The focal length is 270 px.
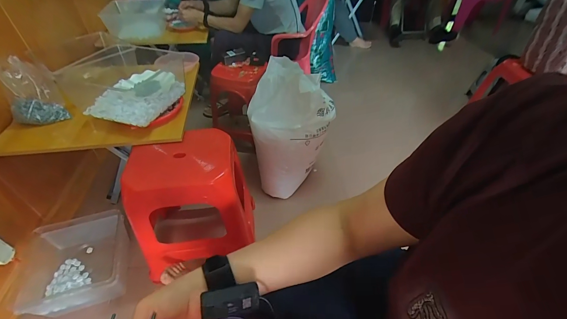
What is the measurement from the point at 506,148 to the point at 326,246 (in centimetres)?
24.5

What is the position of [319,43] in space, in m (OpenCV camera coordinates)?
(0.266, -0.856, 1.995)

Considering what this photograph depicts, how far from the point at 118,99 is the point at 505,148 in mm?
1050

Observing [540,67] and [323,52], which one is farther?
[323,52]

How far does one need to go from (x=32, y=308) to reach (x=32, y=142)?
54.9cm

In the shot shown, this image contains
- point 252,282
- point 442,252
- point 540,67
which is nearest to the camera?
point 442,252

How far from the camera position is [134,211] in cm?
79.2

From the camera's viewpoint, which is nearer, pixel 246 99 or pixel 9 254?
pixel 9 254

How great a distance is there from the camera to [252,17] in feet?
5.128

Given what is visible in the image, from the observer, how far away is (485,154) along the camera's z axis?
0.683ft

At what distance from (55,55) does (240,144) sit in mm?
959

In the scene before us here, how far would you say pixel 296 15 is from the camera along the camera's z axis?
1663 millimetres

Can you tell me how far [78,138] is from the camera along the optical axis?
98.3cm

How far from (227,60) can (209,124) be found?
535mm

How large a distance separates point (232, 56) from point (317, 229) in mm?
1320

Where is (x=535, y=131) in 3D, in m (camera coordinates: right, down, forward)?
(0.177, -0.020, 0.189)

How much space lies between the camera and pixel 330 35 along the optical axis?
6.901ft

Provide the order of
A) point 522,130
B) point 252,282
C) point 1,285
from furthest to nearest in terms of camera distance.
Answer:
point 1,285 → point 252,282 → point 522,130

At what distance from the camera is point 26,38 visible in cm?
113.6

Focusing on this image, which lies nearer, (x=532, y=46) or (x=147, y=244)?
(x=147, y=244)

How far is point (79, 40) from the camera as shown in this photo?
1274 mm

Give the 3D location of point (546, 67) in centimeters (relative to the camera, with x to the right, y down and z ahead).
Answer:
(128.1, -44.8, 130.8)

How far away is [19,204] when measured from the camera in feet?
3.215
